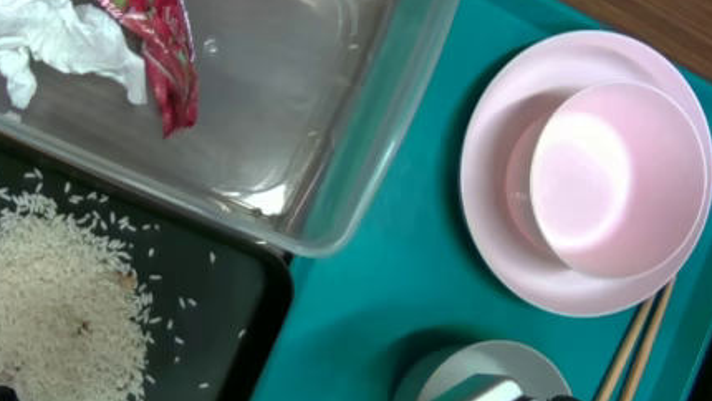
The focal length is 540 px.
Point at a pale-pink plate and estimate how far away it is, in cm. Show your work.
Location: (585, 58)
Edge pixels: (563, 314), (610, 33)
Apparent size = sqrt((610 - 563)**2 + (314 - 33)**2) = 285 px
Real size ~ 18.5 cm
Distance = focal length * real size / apparent size = 540 * 18.5 / 285 = 35.1 cm
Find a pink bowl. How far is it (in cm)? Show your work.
Location: (618, 189)
Edge pixels: (619, 83), (619, 277)
Apparent size = 277 - 83 = 194 px
Real size ~ 12.0 cm
Distance = focal length * real size / apparent size = 540 * 12.0 / 194 = 33.4 cm
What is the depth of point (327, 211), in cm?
29.8
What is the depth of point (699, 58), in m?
0.38
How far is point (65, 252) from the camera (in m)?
0.32
